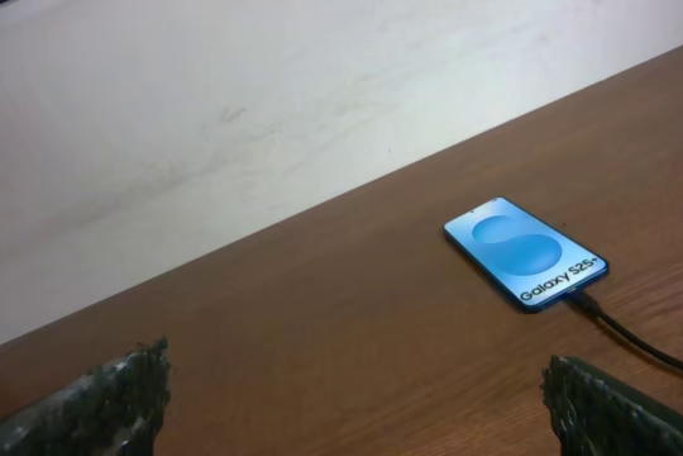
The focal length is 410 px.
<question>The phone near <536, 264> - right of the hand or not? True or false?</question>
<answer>true</answer>
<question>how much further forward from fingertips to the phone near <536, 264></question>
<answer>Looks like 22.4 centimeters.</answer>
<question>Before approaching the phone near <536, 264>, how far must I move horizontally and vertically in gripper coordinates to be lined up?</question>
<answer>Go 14.3 centimeters right and 10.5 centimeters down.</answer>
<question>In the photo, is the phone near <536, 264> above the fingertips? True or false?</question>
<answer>True.</answer>
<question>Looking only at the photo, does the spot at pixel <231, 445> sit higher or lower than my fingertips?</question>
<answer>The spot at pixel <231, 445> is lower in the photo.</answer>
